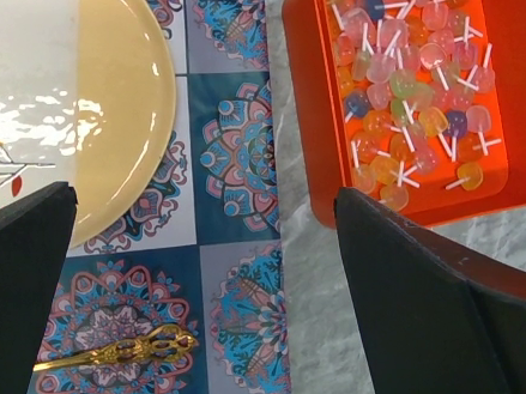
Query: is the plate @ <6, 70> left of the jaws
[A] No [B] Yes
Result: B
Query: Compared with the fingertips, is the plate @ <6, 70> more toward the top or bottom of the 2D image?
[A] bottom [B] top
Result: B
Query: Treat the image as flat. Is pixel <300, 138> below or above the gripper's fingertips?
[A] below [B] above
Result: B
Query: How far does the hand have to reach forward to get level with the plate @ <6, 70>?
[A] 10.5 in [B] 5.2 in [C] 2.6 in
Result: B
